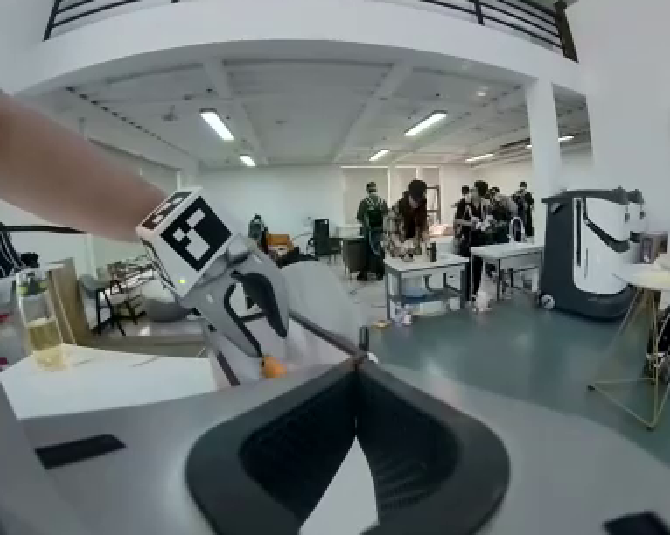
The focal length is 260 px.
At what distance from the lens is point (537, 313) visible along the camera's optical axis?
1.934 meters

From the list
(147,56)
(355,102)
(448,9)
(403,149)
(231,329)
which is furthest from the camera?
(403,149)

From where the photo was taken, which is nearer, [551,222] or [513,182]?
[551,222]

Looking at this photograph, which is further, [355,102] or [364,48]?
[355,102]

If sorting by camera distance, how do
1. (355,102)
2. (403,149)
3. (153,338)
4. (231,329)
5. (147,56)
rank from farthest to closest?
(403,149) > (355,102) > (153,338) > (147,56) > (231,329)

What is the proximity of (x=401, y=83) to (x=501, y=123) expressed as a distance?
2.657m

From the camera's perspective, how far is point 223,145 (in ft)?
15.666

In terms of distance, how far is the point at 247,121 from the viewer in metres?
3.722

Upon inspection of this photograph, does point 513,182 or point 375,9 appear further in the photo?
point 513,182

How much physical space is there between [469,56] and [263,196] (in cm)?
476.6

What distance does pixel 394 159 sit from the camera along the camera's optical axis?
4.874 metres

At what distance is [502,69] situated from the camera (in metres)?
1.838

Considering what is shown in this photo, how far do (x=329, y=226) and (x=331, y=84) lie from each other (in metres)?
3.454

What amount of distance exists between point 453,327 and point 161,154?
5682 mm

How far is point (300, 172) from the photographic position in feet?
18.206

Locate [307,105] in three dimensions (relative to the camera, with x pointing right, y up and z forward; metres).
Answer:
(-0.444, 2.315, 3.379)

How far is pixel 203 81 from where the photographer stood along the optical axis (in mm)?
2382

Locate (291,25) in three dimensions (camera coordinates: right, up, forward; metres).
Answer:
(-0.387, 1.848, 1.543)

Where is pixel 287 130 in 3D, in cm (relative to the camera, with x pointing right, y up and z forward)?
(-90.1, 247.1, 438.8)

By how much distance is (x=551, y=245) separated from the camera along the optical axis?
73.40 inches

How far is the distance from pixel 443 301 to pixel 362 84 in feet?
8.815

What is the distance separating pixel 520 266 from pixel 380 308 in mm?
1601

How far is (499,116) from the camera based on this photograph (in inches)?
138.98
